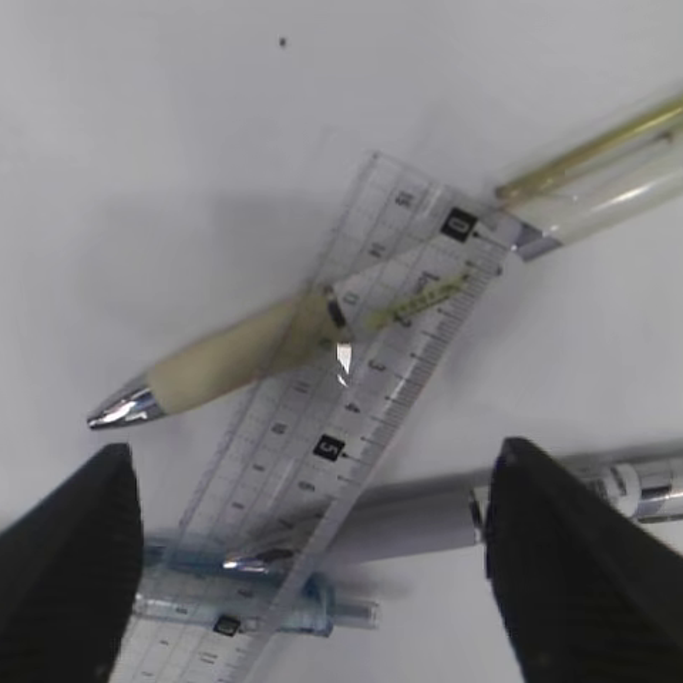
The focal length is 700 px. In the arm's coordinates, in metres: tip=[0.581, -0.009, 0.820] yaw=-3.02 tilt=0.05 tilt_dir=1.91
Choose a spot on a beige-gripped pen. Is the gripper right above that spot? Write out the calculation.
Beige-gripped pen: at (231, 357)
Spot straight below the gripper: (308, 417)
Offset right in the image: about -0.015 m
Offset up in the image: about 0.011 m
Image right, in the arm's axes = (cos(yaw), sin(yaw)) = (cos(-3.02), sin(-3.02)) = (-0.993, -0.121)
Image up, in the arm's axes = (-sin(yaw), cos(yaw)) = (0.121, -0.993)
Move = offset right * image right + offset up * image up = -0.015 * (-0.993, -0.121) + 0.011 * (0.121, -0.993) = (0.016, -0.009) m
Goal = tip + move = (0.581, -0.009) + (0.016, -0.009) = (0.597, -0.018) m
Length of the move = sqrt(0.016^2 + (-0.009)^2) = 0.018 m
Lined up (within 0.02 m)? 0.018 < 0.02, so yes
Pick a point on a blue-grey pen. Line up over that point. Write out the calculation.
Blue-grey pen: at (329, 613)
Spot straight below the gripper: (308, 417)
Offset right in the image: about 0.005 m
Offset up in the image: about -0.053 m
Image right, in the arm's axes = (cos(yaw), sin(yaw)) = (cos(-3.02), sin(-3.02)) = (-0.993, -0.121)
Image up, in the arm's axes = (-sin(yaw), cos(yaw)) = (0.121, -0.993)
Move = offset right * image right + offset up * image up = 0.005 * (-0.993, -0.121) + (-0.053) * (0.121, -0.993) = (-0.011, 0.052) m
Goal = tip + move = (0.581, -0.009) + (-0.011, 0.052) = (0.570, 0.043) m
Length of the move = sqrt((-0.011)^2 + 0.052^2) = 0.053 m
Already lined up (within 0.02 m)? 0.053 >= 0.02, so no
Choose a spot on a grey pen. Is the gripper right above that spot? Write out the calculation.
Grey pen: at (656, 485)
Spot straight below the gripper: (308, 417)
Offset right in the image: about 0.073 m
Offset up in the image: about -0.020 m
Image right, in the arm's axes = (cos(yaw), sin(yaw)) = (cos(-3.02), sin(-3.02)) = (-0.993, -0.121)
Image up, in the arm's axes = (-sin(yaw), cos(yaw)) = (0.121, -0.993)
Move = offset right * image right + offset up * image up = 0.073 * (-0.993, -0.121) + (-0.020) * (0.121, -0.993) = (-0.075, 0.011) m
Goal = tip + move = (0.581, -0.009) + (-0.075, 0.011) = (0.506, 0.002) m
Length of the move = sqrt((-0.075)^2 + 0.011^2) = 0.076 m
Lined up (within 0.02 m)? 0.076 >= 0.02, so no
